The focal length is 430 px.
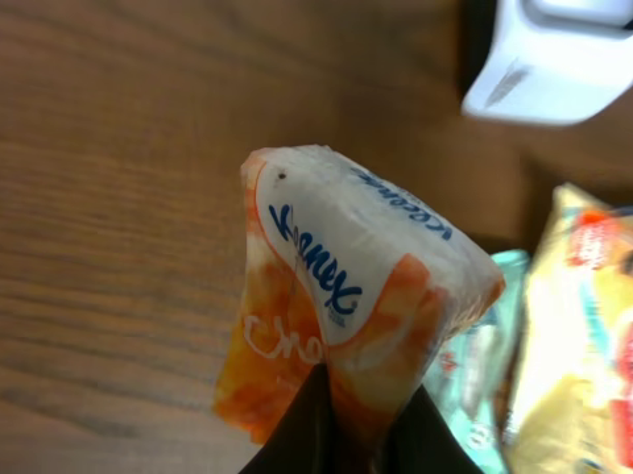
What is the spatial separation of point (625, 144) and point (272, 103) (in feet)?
0.765

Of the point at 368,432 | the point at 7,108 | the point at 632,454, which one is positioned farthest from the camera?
the point at 7,108

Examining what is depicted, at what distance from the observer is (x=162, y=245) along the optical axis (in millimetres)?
236

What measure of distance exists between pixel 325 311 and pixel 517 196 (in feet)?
0.715

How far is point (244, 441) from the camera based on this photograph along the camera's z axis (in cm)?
22.6

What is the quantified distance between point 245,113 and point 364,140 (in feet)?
0.230

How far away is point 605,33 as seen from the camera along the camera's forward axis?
0.668 ft

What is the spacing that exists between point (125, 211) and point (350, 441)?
0.200 metres

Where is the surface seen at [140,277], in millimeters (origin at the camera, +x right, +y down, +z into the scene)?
(-92, 21, 233)

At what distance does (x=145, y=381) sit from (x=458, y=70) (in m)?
0.255

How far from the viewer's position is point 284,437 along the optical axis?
0.066 metres

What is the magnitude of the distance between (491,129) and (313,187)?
0.213 meters

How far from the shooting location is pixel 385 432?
0.067 meters

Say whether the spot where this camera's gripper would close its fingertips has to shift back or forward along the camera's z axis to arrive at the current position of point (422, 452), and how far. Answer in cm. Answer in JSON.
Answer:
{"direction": "back", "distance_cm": 3.6}

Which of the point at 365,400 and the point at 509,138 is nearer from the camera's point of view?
the point at 365,400

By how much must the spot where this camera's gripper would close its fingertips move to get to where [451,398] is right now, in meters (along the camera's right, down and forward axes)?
(0.057, 0.043, 0.103)

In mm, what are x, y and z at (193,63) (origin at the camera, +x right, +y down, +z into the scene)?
(-70, -99, 251)

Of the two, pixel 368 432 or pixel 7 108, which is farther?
pixel 7 108

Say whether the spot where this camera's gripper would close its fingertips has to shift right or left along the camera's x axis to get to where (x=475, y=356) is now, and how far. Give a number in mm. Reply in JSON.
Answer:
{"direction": "right", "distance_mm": 70}

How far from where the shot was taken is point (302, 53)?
0.844ft

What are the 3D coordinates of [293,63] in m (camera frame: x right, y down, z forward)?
(-0.013, -0.103, 0.256)

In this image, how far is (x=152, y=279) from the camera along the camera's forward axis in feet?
0.766

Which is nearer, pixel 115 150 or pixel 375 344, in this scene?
pixel 375 344

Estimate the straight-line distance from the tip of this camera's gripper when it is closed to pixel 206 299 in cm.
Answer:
15.4

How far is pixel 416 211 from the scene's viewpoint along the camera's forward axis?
0.273 ft

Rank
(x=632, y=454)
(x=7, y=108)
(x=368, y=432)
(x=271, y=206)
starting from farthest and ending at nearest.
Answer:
(x=7, y=108) > (x=632, y=454) > (x=271, y=206) > (x=368, y=432)

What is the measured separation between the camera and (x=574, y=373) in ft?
0.716
